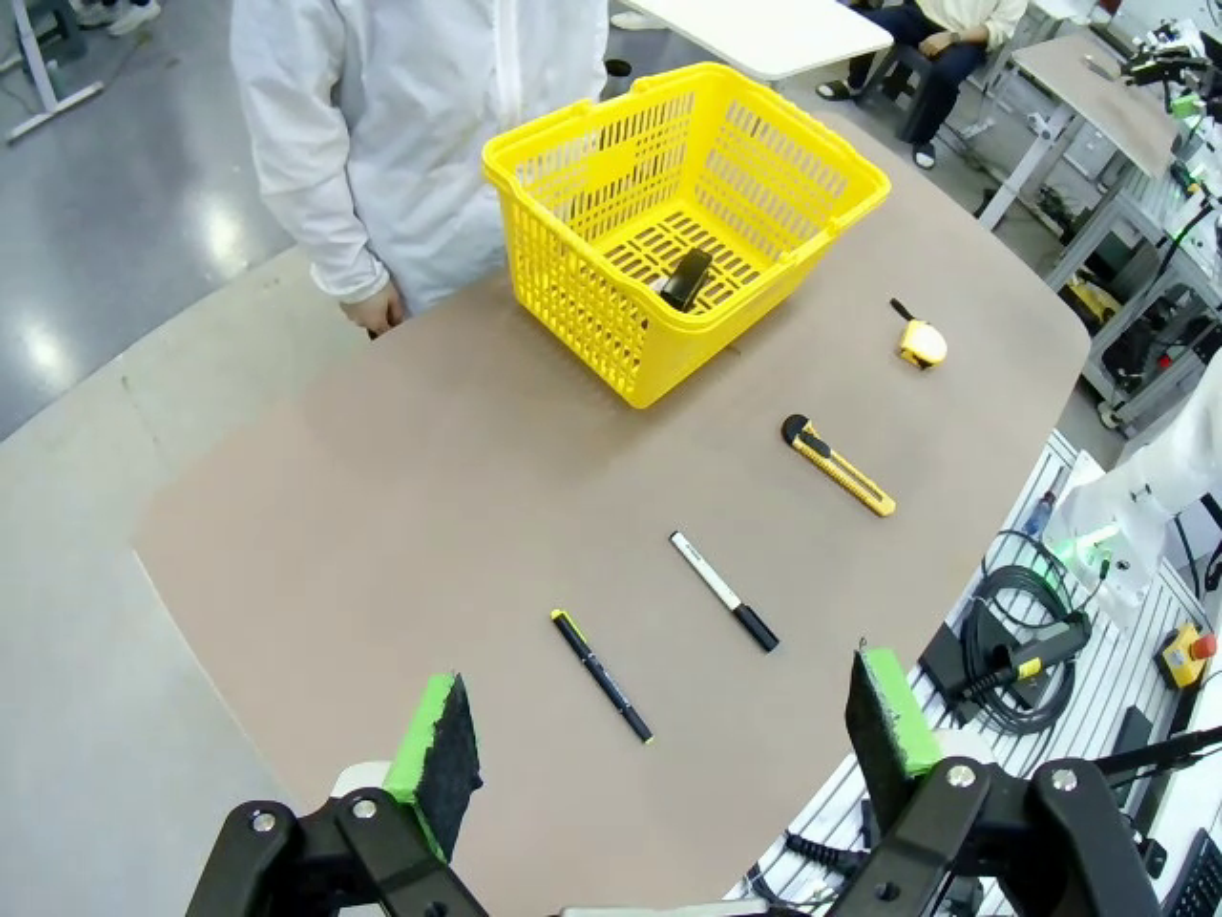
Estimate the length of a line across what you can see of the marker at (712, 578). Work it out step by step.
Physical size ≈ 13.7 cm
Endpoints: (672, 533), (774, 648)
Apparent size = √((774 − 672)² + (648 − 533)²) = 154 px
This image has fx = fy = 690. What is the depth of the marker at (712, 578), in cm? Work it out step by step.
Distance from the camera = focal length × physical size / apparent size = 690 × 13.7 / 154 = 61.4 cm
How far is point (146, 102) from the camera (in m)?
2.072
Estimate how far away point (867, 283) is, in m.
0.829
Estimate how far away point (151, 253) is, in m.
1.747
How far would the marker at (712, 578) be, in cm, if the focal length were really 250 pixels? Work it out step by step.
Distance from the camera = focal length × physical size / apparent size = 250 × 13.7 / 154 = 22.2 cm
